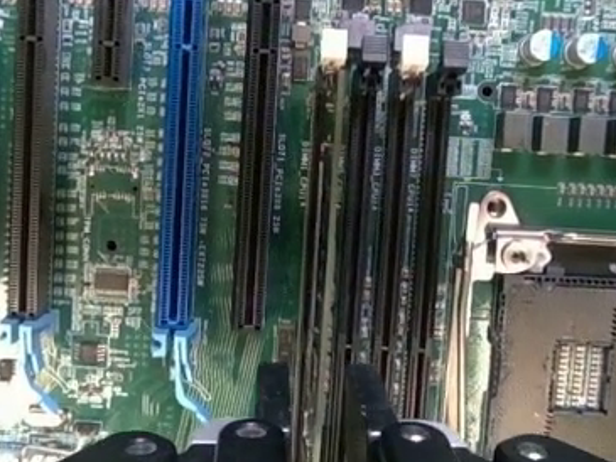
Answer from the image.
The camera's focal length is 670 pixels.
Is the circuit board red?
No, it's green.
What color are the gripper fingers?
Black
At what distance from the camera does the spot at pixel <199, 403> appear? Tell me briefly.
I'd say 17.4 centimetres.
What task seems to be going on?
Inserting or removing a memory module
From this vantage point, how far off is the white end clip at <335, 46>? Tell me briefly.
Estimated at 16.3 centimetres.
